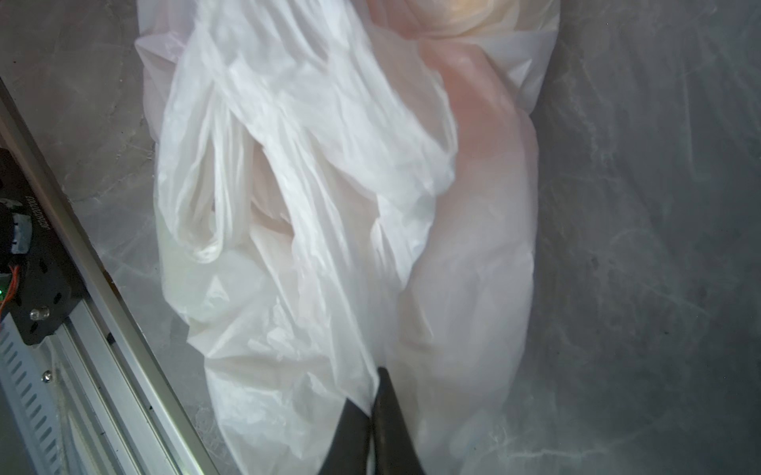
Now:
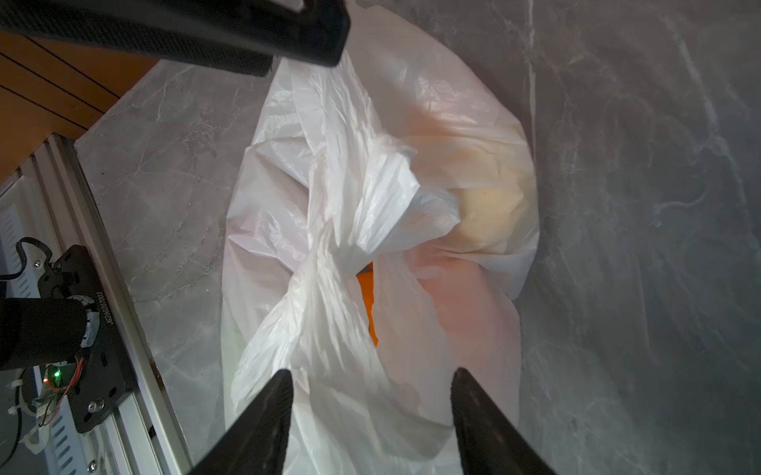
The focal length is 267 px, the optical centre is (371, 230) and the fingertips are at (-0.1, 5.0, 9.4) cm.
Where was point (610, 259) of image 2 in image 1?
[647, 64]
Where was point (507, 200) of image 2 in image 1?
out of view
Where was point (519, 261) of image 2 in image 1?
[534, 52]
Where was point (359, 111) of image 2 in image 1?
out of view
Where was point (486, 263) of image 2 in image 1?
[492, 47]
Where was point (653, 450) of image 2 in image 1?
[690, 277]
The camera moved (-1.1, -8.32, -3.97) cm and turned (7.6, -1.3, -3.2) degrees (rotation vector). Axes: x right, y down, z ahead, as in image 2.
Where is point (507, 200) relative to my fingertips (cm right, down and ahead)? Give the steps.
In image 1: out of view, so can't triangulate
Depth by eye ≈ 16.2 cm
Right of the camera = (x − centre x) × depth / focal length = (507 − 371) × 16.2 / 267 = 8.3 cm
Down from the camera = (y − centre y) × depth / focal length = (200 − 230) × 16.2 / 267 = -1.8 cm
From the fingertips = (right, down, depth) − fingertips = (8.3, -1.8, 16.2) − (-0.1, 5.0, 9.4) = (8.4, -6.8, 6.8) cm
Between the fingers? no
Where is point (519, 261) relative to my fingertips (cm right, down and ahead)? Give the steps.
In image 1: (534, 52)
Lens distortion: small
With the camera's turn undone = (534, 52) rotated by (-7.6, 1.3, 3.2) degrees = (538, 106)
Disparity in y = 106 − 261 = -155 px
Pixels from centre = 106 − 230 = -124 px
Depth = (focal length × move down − pixels from centre × move ahead) / disparity = (267 × (-8.32) − (-124) × (-3.97)) / (-155) = (-2221.44 − 492.28) / (-155) = -2713.72 / (-155) = 17.5 cm
Right of the camera = (x − centre x) × depth / focal length = (519 − 371) × 17.5 / 267 = 9.7 cm
Down from the camera = (y − centre y) × depth / focal length = (261 − 230) × 17.5 / 267 = 2.0 cm
From the fingertips = (right, down, depth) − fingertips = (9.7, 2.0, 17.5) − (-0.1, 5.0, 9.4) = (9.8, -3.0, 8.1) cm
Between the fingers? no
